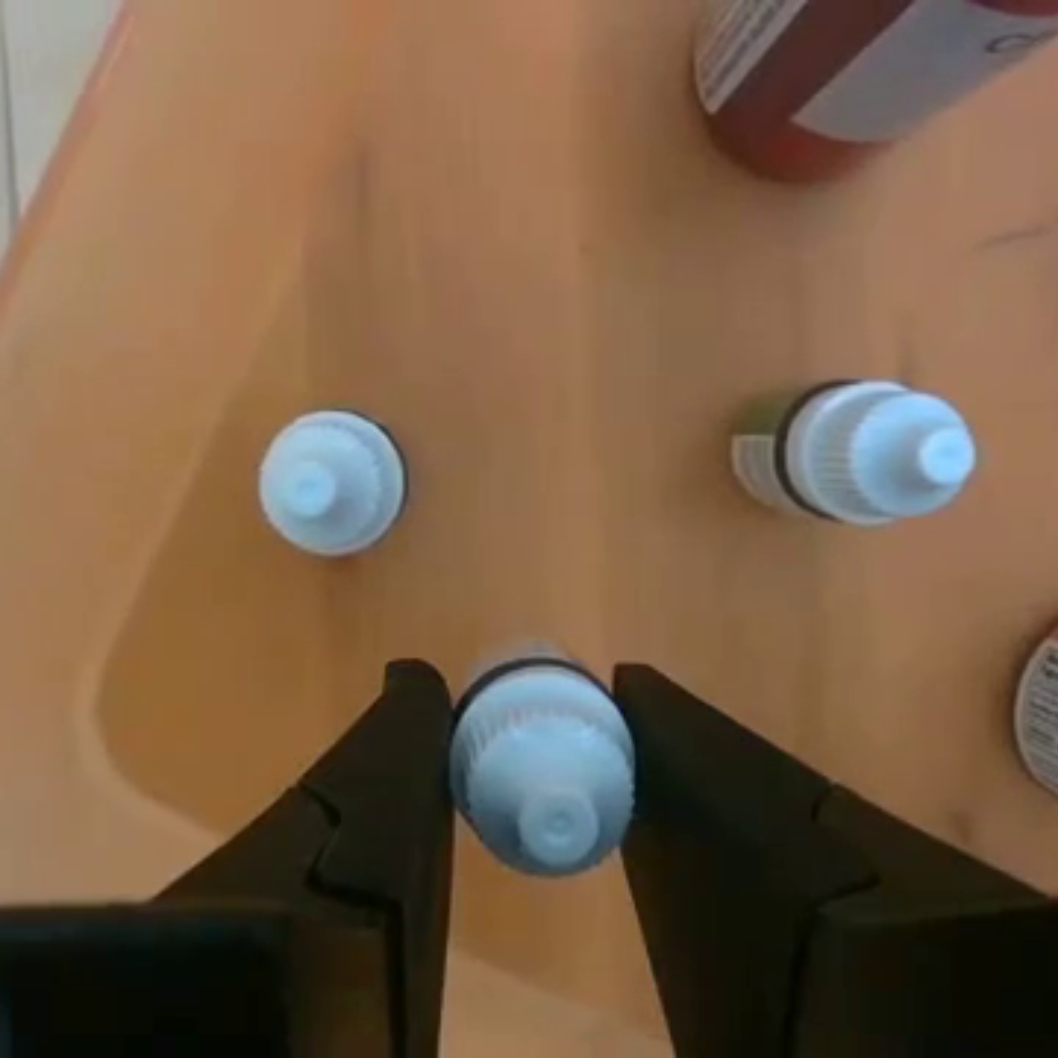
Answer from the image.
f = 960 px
### To tow the white-capped bottle near 850,451 closer to the centre of the photo, which side of it should the rope be tied to, right or left?
left

### Imagine looking back at the camera from the far side of the scene. Would the white-capped bottle near 850,451 be on your right or left compared to the pale bluish-white cap near 333,474?
left

